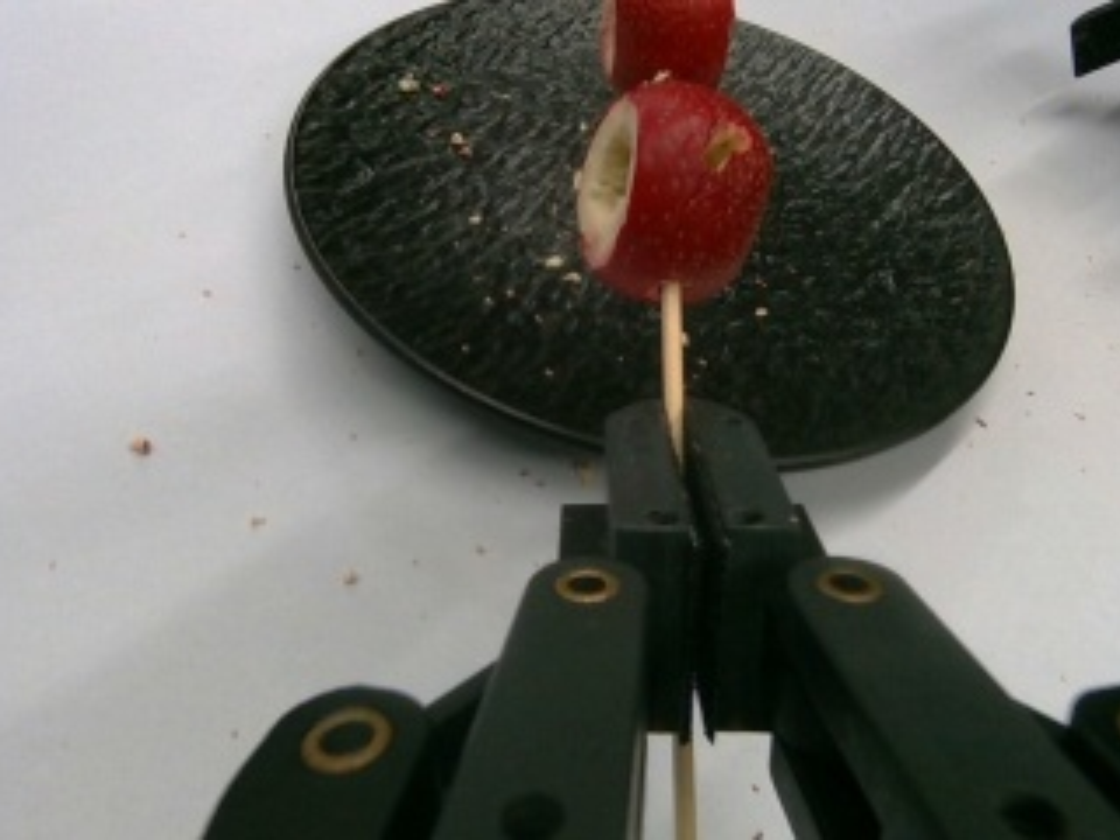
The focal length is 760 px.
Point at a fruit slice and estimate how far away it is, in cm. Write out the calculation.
Position in the image: (680, 166)
Edge pixels: (637, 298), (706, 89)
Span in the image = sqrt((706 - 637)**2 + (298 - 89)**2) = 220 px
Physical span ~ 2.9 cm
Depth = focal length * physical span / span in the image = 760 * 2.9 / 220 = 10.0 cm
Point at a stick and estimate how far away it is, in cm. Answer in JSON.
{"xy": [684, 775], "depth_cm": 8.9}
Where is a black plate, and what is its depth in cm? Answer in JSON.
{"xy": [845, 344], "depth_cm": 20.3}
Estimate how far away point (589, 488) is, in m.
0.178
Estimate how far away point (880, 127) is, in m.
0.261
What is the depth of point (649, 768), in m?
0.143
